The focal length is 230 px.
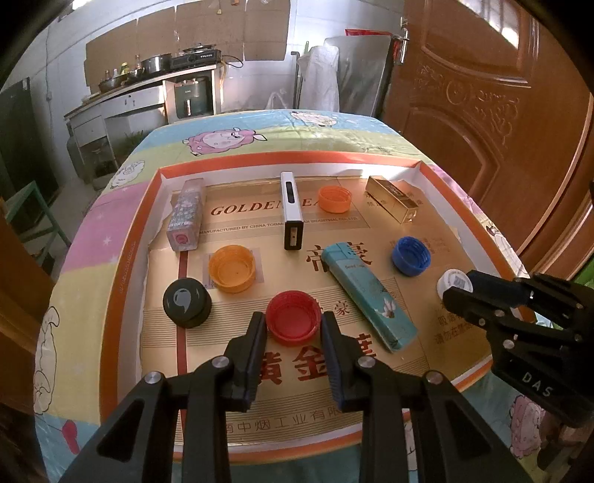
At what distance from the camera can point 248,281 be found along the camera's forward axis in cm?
13.5

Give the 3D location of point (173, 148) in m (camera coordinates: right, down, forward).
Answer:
(-0.190, -0.174, 0.290)

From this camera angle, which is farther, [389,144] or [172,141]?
[389,144]

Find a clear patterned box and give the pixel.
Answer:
(186, 214)

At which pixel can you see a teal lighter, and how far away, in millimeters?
(368, 295), 130 millimeters

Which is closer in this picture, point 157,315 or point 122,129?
point 157,315

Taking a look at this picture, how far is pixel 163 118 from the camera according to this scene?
120.0 centimetres

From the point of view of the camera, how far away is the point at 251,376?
7.7 centimetres

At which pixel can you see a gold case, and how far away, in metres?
(392, 199), 0.194 metres

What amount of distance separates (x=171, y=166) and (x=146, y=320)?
0.481 ft

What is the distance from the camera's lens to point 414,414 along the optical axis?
2.40 inches

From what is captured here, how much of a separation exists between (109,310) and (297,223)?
126mm

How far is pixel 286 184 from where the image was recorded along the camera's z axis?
0.571ft

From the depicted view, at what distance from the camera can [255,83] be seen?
1.425 metres

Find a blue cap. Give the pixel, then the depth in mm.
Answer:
(411, 255), 158 mm

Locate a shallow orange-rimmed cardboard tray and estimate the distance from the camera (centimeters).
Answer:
(123, 260), 11.7 centimeters

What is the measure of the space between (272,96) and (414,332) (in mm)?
1267

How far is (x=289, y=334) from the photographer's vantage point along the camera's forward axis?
0.395 ft

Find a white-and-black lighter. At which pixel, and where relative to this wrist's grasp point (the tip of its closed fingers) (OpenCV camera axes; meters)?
[291,216], offset (-0.001, -0.063, 0.014)

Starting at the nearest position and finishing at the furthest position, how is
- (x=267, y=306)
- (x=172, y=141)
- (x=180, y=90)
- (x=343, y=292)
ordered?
(x=267, y=306) → (x=343, y=292) → (x=172, y=141) → (x=180, y=90)

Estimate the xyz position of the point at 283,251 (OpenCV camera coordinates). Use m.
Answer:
(-0.008, -0.006, 0.161)

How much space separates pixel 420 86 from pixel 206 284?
0.941 meters

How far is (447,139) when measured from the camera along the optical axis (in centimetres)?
52.7
